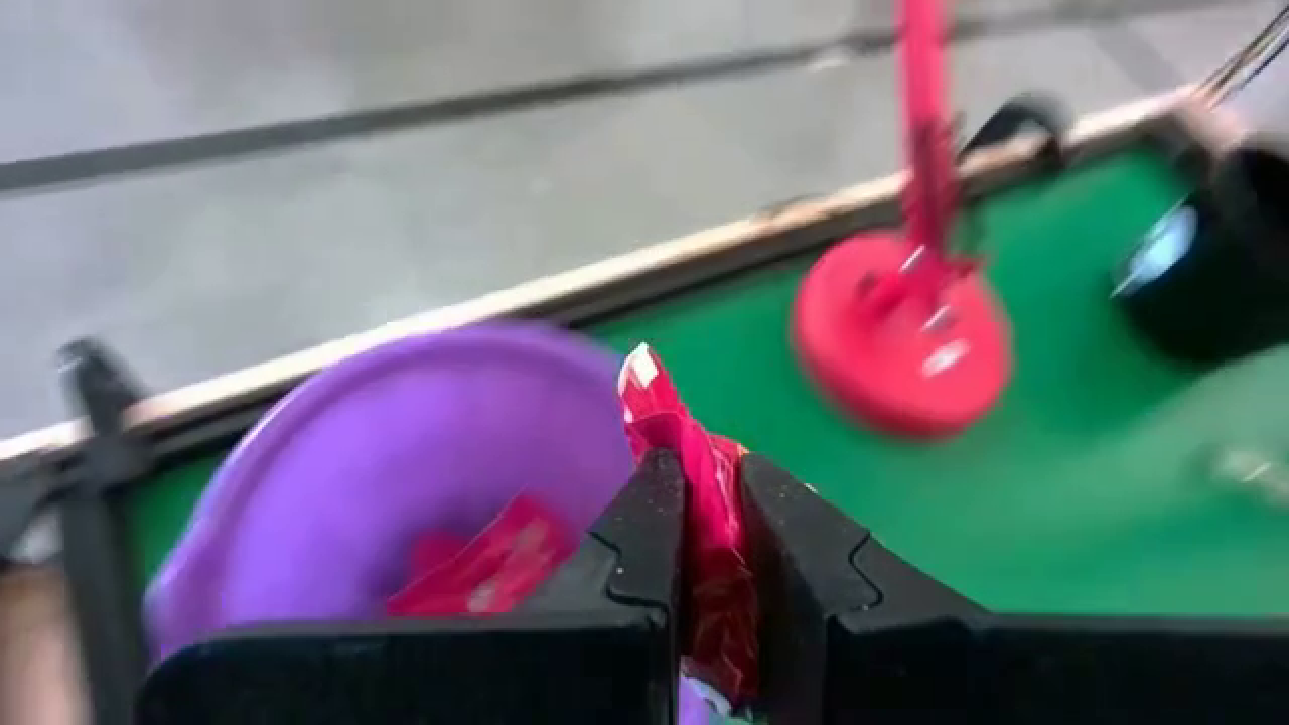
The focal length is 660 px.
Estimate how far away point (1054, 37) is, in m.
2.372
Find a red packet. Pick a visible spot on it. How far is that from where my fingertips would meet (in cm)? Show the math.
Where the fingertips would meet: at (710, 482), depth ~ 11.0 cm
Red packet: at (476, 576), depth ~ 27.3 cm
Forward = object depth - fingertip depth = 27.3 - 11.0 = 16.3 cm
Right of the fingertips ~ -8.3 cm
Down from the fingertips ~ 6.8 cm
Total distance = sqrt(forward**2 + right**2 + down**2) = sqrt(16.3**2 + (-8.3)**2 + 6.8**2) = 19.5 cm
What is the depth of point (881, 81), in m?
2.026
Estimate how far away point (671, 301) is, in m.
0.427
